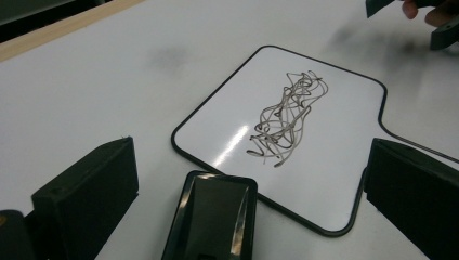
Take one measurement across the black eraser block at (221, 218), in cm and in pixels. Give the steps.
Physical size ≈ 4.9 cm
Edge pixels: (174, 214), (255, 222)
Apparent size = √((255 - 174)² + (222 - 214)²) = 81 px
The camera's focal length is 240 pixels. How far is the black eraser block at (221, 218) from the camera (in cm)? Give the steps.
Distance = focal length · physical size / apparent size = 240 · 4.9 / 81 = 14.5 cm
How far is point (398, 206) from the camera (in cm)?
7.5
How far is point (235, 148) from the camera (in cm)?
20.7
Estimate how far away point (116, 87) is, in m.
0.263
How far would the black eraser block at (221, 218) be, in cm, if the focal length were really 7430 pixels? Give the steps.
Distance = focal length · physical size / apparent size = 7430 · 4.9 / 81 = 449.5 cm
